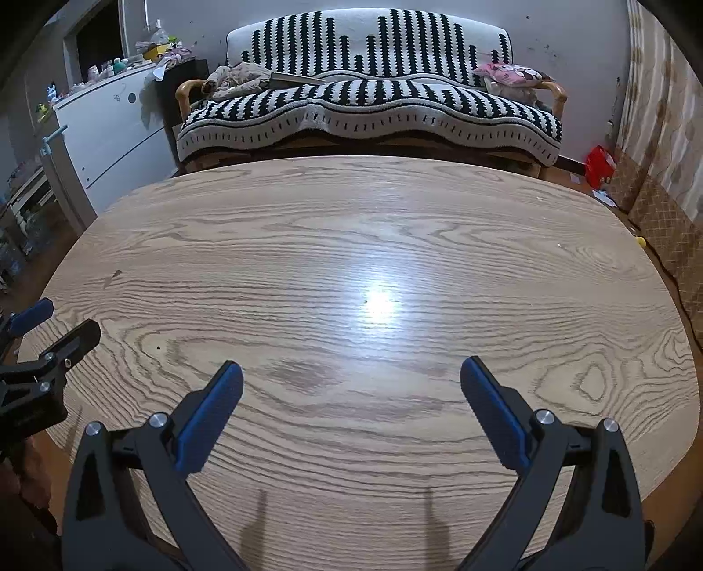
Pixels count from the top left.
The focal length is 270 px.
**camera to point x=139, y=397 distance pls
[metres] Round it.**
0.17 metres.

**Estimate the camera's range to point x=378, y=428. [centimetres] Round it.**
16 centimetres.

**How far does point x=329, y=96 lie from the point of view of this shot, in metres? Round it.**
0.78 metres.

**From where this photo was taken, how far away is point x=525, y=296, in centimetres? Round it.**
22 centimetres.

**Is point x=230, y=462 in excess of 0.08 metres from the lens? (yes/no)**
Yes.

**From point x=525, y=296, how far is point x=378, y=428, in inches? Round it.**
7 inches.

